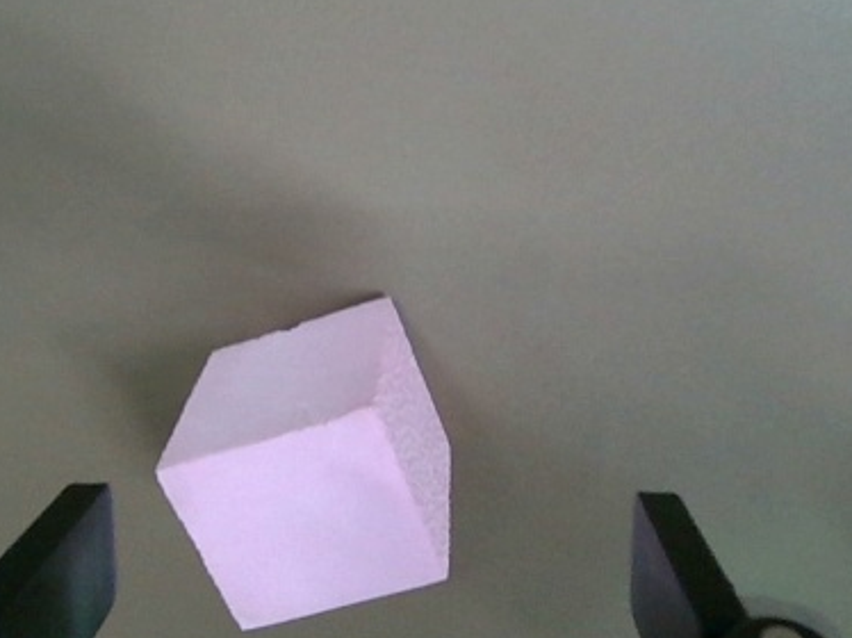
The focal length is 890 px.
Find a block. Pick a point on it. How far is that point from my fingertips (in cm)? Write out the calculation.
Where the fingertips would meet: at (375, 535), depth: about 16.4 cm
Block: at (304, 463), depth: about 22.5 cm
Ahead = object depth - fingertip depth = 22.5 - 16.4 = 6.1 cm
Right of the fingertips: about -2.2 cm
Down from the fingertips: about 0.5 cm
Straight-line distance = sqrt(ahead^2 + right^2 + down^2) = sqrt(6.1^2 + (-2.2)^2 + 0.5^2) = 6.5 cm
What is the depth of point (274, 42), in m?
0.256
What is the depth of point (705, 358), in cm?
29.2
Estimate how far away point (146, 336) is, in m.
0.289
